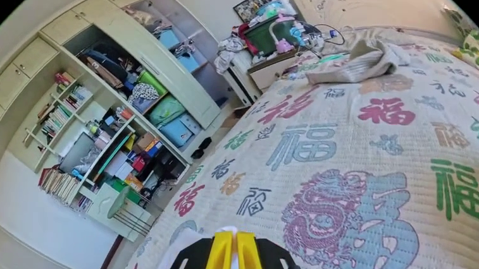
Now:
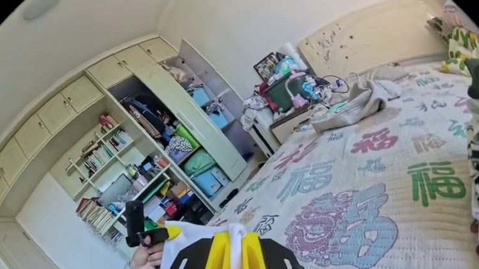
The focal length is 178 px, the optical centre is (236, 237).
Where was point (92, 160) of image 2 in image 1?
[49, 124]
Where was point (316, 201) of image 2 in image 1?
[319, 178]
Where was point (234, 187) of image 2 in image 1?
[207, 136]
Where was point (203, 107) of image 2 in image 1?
[171, 49]
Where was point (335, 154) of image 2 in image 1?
[337, 116]
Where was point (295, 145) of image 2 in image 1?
[282, 95]
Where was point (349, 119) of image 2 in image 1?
[352, 76]
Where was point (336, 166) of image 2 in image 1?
[340, 132]
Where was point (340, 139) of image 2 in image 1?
[341, 98]
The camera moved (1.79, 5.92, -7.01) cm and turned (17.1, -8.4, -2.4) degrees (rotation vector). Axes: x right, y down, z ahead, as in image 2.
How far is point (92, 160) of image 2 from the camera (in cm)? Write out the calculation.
Match in image 1: (49, 124)
Lens distortion: too large to triangulate
Estimated depth ≈ 173.9 cm
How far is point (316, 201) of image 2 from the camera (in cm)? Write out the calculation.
Match in image 1: (319, 178)
Lens distortion: too large to triangulate
Estimated depth ≈ 32.2 cm
